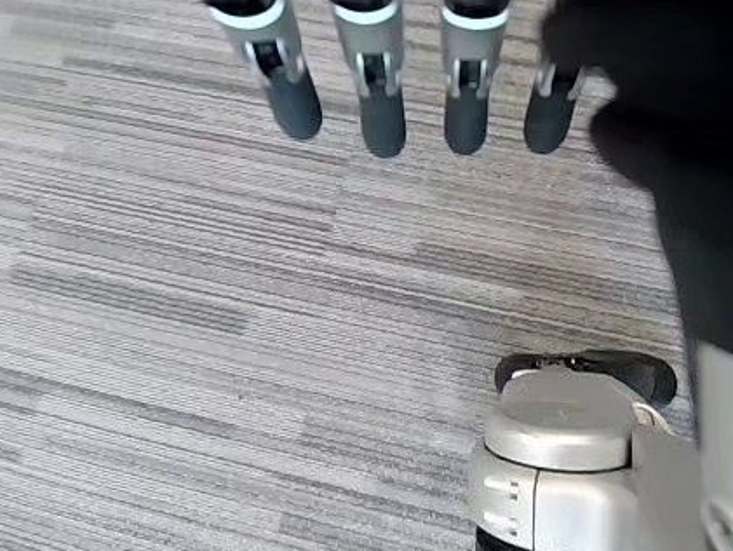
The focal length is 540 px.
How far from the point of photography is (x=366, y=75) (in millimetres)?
164

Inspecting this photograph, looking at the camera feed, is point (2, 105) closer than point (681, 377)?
No

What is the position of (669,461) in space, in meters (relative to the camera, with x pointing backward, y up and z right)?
(-0.214, -0.079, 0.128)

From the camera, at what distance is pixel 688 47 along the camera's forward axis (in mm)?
57

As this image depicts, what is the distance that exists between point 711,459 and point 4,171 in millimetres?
883

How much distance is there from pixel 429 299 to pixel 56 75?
1.898 feet

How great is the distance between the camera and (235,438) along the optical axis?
24.95 inches

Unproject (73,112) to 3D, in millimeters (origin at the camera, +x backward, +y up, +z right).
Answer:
(-773, 207, -371)

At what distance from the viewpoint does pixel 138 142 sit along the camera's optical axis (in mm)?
743

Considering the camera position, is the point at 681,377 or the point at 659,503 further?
the point at 681,377

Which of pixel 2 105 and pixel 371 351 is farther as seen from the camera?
pixel 2 105

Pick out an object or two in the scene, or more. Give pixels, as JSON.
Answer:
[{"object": "carpet", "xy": [126, 353]}]

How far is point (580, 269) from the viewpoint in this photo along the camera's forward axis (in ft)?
1.91

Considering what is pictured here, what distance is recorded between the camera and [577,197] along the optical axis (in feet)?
1.96

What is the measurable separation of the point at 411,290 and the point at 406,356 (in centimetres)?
7.6

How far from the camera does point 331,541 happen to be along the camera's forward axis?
58.5 centimetres

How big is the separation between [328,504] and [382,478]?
0.07 m

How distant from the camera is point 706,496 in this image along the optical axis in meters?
0.09
